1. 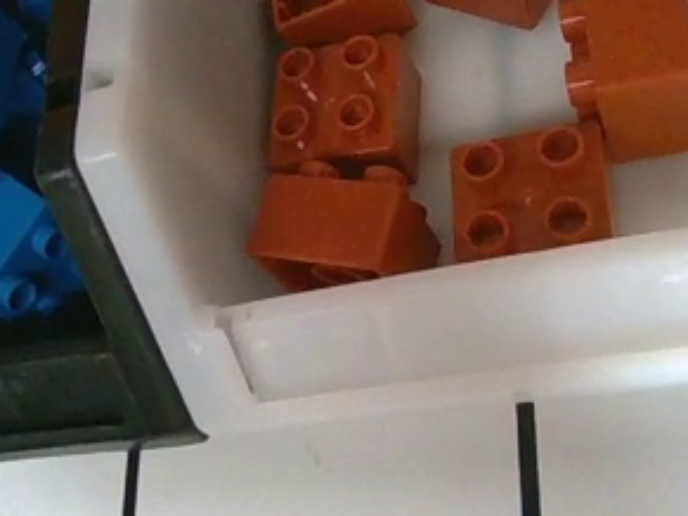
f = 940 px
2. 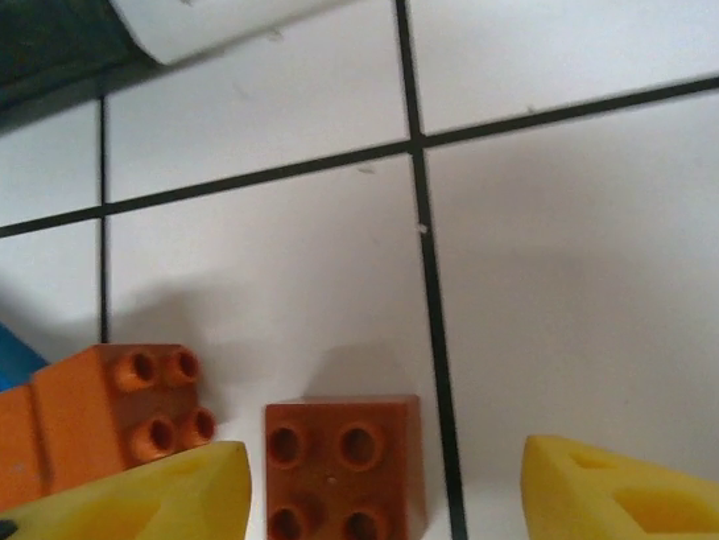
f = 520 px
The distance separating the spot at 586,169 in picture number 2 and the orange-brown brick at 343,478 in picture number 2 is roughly 86 millimeters.
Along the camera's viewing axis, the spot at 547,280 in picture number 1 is 163 millimeters out.
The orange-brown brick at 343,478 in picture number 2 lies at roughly 104 millimeters from the camera.
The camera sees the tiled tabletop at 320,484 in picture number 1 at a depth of 213 millimeters.
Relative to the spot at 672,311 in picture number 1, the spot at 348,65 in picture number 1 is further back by 59 millimeters.
